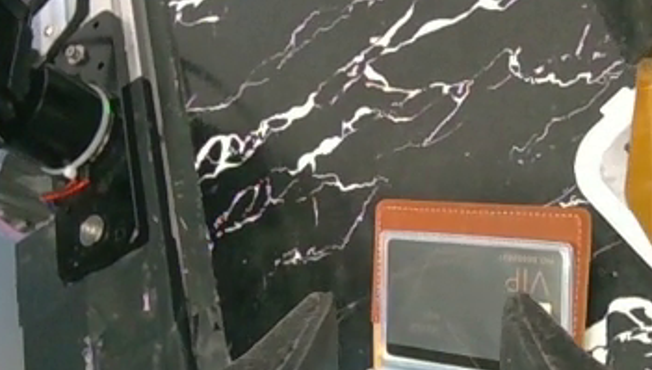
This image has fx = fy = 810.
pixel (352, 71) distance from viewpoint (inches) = 18
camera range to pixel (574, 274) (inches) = 12
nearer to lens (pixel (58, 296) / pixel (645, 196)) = pixel (645, 196)
